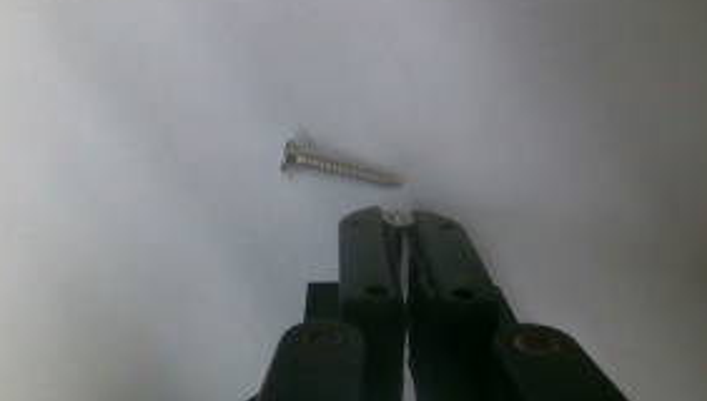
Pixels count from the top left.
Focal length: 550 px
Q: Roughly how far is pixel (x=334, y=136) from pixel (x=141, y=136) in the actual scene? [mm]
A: roughly 43 millimetres
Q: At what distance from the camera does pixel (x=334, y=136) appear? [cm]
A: It's roughly 11.4 centimetres from the lens.
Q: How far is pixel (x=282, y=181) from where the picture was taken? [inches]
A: The depth is 4.6 inches.
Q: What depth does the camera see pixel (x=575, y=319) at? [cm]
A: Somewhere near 11.4 centimetres.
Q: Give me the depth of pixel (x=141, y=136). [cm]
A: I'd estimate 11.9 centimetres.
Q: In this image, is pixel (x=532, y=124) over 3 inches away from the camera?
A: yes
